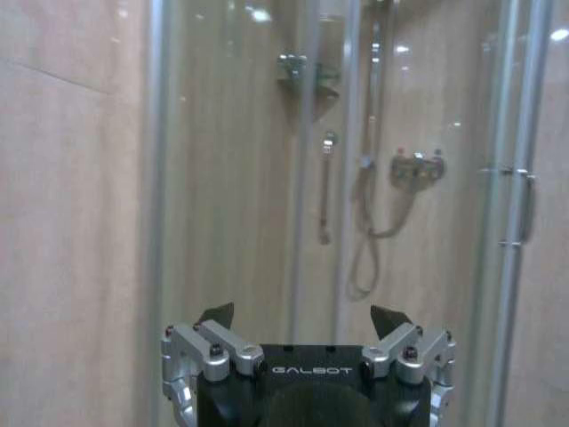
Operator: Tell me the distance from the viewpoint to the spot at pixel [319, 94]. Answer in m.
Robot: 1.32
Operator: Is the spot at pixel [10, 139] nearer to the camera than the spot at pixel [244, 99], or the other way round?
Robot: spot at pixel [10, 139]
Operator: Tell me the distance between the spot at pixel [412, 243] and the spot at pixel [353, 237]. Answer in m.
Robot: 0.24
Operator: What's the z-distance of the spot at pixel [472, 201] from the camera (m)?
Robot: 1.13
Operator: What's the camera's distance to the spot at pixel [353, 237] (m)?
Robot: 1.29
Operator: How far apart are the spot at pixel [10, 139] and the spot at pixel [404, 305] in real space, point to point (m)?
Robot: 1.25
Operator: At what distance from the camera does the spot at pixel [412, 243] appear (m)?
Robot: 1.21
